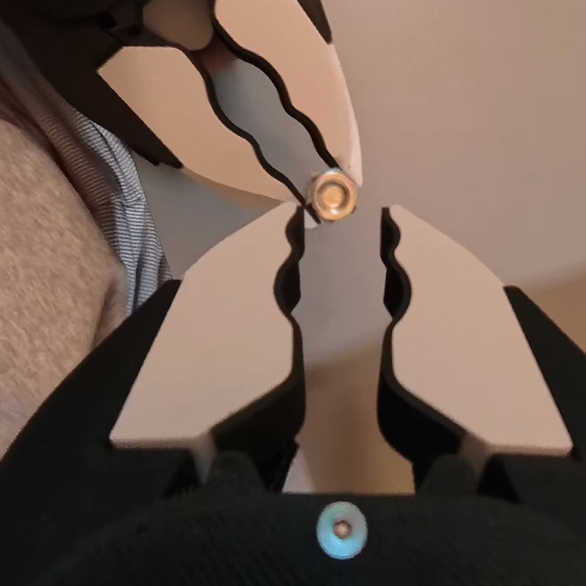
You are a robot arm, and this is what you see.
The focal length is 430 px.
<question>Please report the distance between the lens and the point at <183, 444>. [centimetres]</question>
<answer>Roughly 7.0cm.</answer>
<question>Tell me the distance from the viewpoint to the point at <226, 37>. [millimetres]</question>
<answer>It's roughly 140mm from the lens.</answer>
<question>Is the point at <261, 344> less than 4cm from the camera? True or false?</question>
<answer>False</answer>
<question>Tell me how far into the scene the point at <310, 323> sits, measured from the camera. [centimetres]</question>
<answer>Its depth is about 27.0cm.</answer>
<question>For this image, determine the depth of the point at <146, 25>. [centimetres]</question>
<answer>15.8cm, roughly.</answer>
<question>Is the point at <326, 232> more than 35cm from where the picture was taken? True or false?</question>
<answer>False</answer>
